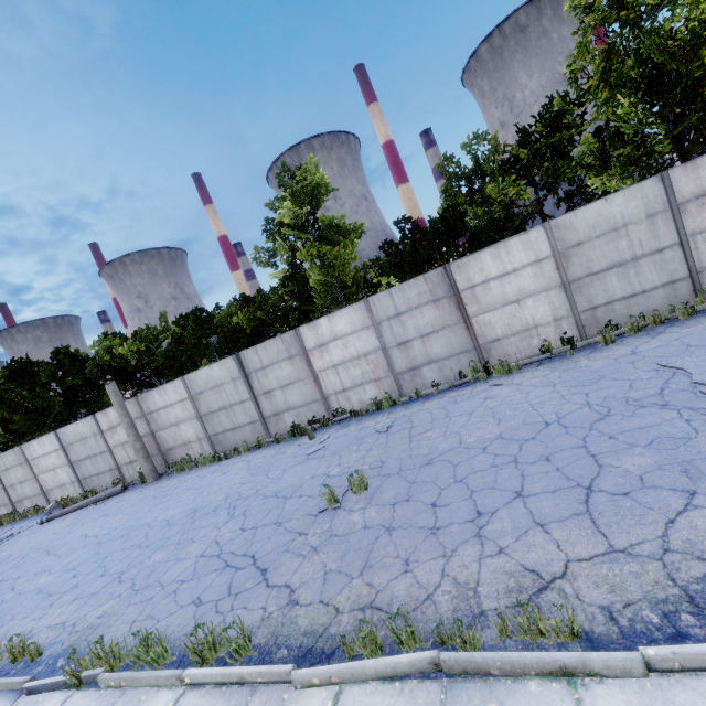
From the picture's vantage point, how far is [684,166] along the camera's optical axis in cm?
915

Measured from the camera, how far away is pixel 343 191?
260ft

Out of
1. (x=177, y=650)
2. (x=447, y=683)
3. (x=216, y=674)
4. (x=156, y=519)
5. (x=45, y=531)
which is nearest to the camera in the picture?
(x=447, y=683)

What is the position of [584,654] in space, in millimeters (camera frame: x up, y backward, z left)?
(-2265, -2650, -1735)

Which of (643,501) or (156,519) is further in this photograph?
(156,519)

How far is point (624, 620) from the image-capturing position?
290cm

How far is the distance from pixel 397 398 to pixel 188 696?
9.07m

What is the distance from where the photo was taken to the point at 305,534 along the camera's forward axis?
6.18 m

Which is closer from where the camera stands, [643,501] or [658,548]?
[658,548]

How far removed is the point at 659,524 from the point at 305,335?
11028 mm

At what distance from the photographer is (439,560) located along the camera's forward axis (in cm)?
434

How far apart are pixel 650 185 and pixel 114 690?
14.6 meters

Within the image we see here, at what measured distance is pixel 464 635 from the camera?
10.3 feet

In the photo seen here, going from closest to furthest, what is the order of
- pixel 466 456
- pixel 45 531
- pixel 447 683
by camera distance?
1. pixel 447 683
2. pixel 466 456
3. pixel 45 531

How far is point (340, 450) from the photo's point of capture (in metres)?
9.73

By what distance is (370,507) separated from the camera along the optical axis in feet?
20.3

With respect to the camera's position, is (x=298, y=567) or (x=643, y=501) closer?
(x=643, y=501)

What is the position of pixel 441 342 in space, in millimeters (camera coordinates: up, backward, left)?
(348, -11727, -2950)

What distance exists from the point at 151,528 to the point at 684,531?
11041 mm

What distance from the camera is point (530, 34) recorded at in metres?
63.5

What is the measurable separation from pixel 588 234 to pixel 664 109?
359 cm

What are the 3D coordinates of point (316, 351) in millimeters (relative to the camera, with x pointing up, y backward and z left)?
(62, -13164, 1378)

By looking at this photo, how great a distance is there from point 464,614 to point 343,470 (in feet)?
16.3
